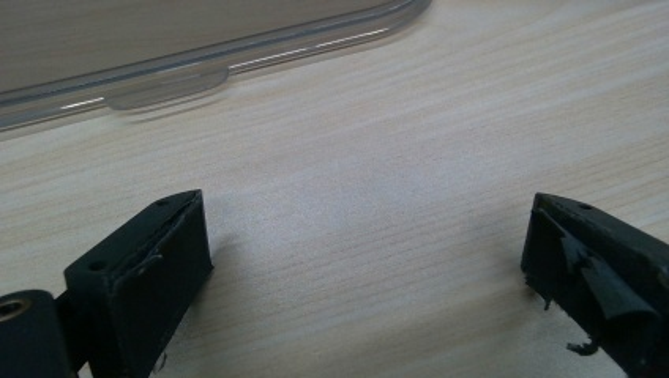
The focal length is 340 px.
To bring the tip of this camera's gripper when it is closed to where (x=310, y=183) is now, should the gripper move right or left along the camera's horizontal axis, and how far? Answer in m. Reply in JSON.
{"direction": "left", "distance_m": 0.017}

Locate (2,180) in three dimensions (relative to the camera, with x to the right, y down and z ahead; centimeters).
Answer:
(-10.9, -0.3, 11.2)

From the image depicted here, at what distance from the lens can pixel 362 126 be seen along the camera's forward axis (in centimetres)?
12.0

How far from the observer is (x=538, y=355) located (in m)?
0.087

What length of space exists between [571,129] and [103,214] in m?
0.158

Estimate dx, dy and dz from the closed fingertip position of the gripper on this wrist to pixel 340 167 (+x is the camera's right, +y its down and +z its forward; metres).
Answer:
(-0.008, -0.015, -0.001)

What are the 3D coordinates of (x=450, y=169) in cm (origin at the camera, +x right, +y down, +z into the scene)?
(3.8, -0.7, 11.2)

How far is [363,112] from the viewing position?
123 millimetres

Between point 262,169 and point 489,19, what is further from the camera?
point 489,19

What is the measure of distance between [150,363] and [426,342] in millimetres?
64

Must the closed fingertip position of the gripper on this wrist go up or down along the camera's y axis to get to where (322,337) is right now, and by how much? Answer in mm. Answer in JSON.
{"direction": "down", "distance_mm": 31}

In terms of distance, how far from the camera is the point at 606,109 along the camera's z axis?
123 millimetres

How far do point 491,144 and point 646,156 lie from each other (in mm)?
51

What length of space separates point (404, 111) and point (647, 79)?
0.311 ft

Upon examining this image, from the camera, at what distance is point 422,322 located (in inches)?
3.57

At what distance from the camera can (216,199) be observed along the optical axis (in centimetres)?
10.8

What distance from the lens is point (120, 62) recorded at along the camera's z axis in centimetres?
13.4

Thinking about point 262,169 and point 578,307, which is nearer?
point 578,307

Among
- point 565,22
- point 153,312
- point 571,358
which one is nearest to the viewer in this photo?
point 153,312

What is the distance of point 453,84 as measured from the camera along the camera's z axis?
0.129 meters

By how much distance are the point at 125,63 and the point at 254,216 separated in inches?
3.41

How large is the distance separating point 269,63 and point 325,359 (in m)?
0.106

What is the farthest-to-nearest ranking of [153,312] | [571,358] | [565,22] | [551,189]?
1. [565,22]
2. [551,189]
3. [571,358]
4. [153,312]

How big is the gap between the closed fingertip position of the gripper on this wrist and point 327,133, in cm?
3.0

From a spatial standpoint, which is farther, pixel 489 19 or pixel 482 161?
pixel 489 19

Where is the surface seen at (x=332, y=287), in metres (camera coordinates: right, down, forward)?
(-0.001, 0.027, 0.095)

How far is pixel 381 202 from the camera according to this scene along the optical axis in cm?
10.7
